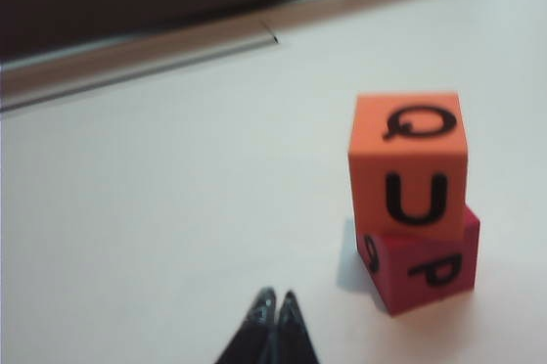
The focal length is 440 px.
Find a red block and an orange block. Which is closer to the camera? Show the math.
Red block: at (423, 266), depth ≈ 22.9 cm
Orange block: at (408, 163), depth ≈ 19.8 cm
Compare the depths: 19.8 < 22.9
Closer: orange block
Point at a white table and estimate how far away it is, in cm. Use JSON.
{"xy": [148, 207], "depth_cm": 34.5}
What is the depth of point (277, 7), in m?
0.72
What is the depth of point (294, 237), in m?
0.30
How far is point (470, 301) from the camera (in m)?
0.24
